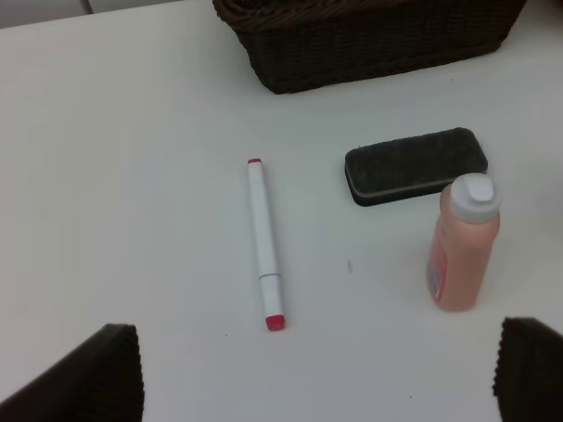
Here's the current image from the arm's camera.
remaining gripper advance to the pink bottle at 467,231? Around 190 millimeters to go.
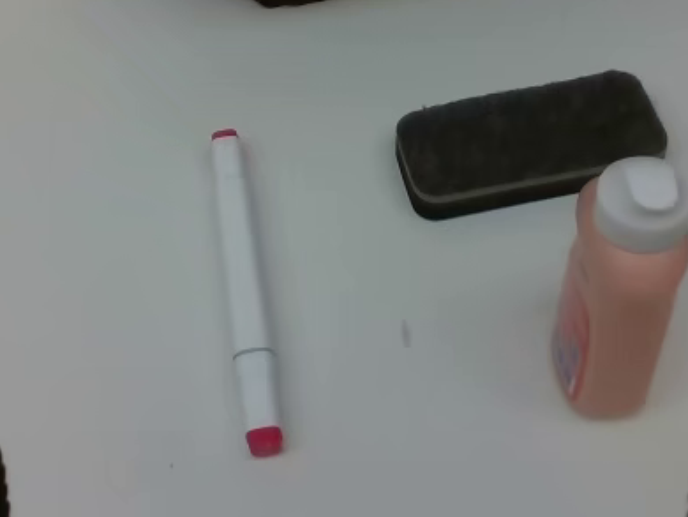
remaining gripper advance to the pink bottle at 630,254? Around 191 millimeters to go.
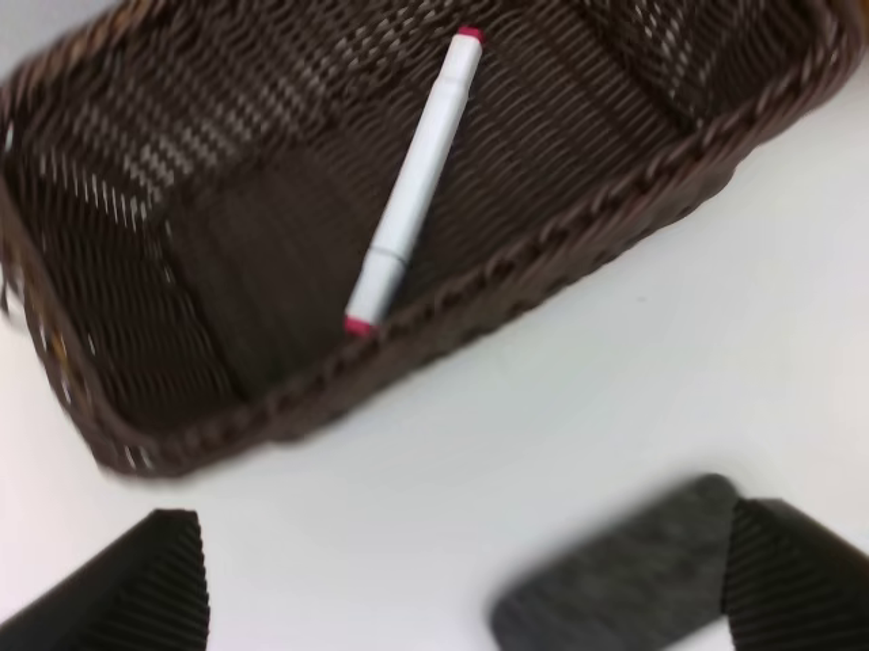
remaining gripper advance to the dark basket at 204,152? Around 285 millimeters to go.
